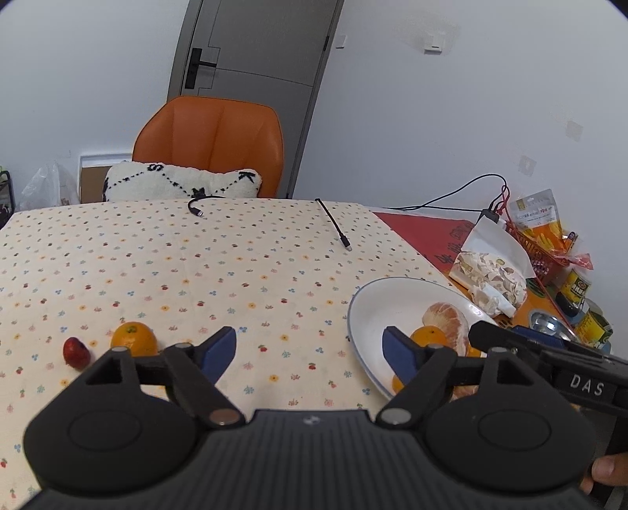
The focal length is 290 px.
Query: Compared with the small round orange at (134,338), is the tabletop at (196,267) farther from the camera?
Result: Yep
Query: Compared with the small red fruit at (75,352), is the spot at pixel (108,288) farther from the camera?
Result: Yep
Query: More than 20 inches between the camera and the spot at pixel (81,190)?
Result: Yep
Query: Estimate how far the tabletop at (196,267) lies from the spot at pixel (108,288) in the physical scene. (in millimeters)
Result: 108 millimeters
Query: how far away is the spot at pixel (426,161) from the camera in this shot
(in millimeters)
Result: 1018 millimeters
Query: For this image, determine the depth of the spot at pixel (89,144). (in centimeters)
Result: 114.9 centimeters
